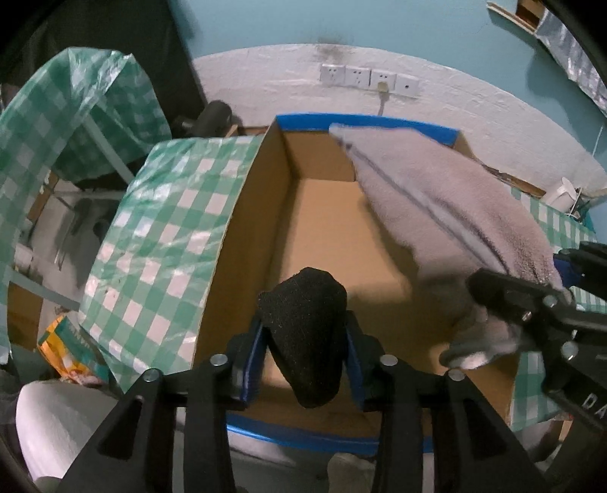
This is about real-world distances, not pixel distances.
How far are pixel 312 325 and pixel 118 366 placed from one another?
0.323 metres

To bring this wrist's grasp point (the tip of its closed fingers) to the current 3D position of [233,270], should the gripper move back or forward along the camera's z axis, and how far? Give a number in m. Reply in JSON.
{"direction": "forward", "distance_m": 0.057}

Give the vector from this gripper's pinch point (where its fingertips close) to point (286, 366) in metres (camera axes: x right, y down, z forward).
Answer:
(-0.007, 0.018, -0.028)

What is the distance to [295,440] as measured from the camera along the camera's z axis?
0.343ft

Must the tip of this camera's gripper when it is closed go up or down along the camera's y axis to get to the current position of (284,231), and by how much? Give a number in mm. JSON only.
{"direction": "up", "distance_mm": 65}

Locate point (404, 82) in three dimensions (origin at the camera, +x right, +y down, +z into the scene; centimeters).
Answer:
(34.6, -58.9, 57.1)

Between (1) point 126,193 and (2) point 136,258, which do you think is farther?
(1) point 126,193

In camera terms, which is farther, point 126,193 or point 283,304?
point 126,193

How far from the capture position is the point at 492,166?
28.79 inches

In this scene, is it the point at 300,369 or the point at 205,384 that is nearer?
the point at 205,384

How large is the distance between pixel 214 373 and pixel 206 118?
0.905 meters

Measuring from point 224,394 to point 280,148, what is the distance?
275 millimetres

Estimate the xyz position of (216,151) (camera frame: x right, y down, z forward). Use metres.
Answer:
(-0.157, -0.190, 0.374)

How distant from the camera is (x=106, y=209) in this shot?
0.816 metres

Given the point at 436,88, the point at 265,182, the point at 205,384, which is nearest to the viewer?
the point at 205,384

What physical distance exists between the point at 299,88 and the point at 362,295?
80.6cm

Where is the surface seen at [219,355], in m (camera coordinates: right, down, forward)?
(-0.032, 0.039, 0.080)

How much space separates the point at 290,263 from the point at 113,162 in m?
0.500

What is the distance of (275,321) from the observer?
102 millimetres

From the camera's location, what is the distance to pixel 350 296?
0.257m

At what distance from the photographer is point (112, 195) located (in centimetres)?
56.2

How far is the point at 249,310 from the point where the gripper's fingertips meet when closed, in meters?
0.103

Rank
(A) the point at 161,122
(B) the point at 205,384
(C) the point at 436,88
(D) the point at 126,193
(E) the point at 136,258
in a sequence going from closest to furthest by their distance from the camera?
(B) the point at 205,384, (E) the point at 136,258, (D) the point at 126,193, (A) the point at 161,122, (C) the point at 436,88

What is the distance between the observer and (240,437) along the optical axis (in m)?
0.208

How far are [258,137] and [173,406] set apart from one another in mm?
417

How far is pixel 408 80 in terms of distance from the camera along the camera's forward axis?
1.845 ft

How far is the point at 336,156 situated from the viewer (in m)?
0.287
